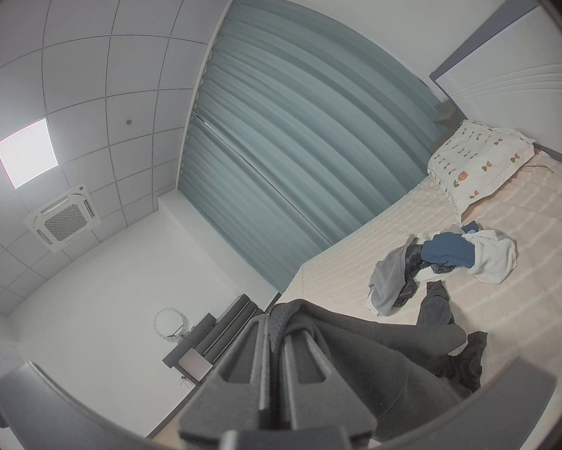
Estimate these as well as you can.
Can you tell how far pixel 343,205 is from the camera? 1.73 m.
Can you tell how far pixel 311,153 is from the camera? 1.63 m.
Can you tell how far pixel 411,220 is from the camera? 0.84 m.
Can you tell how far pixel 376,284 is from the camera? 0.59 m.
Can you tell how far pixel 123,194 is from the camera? 2.07 m.
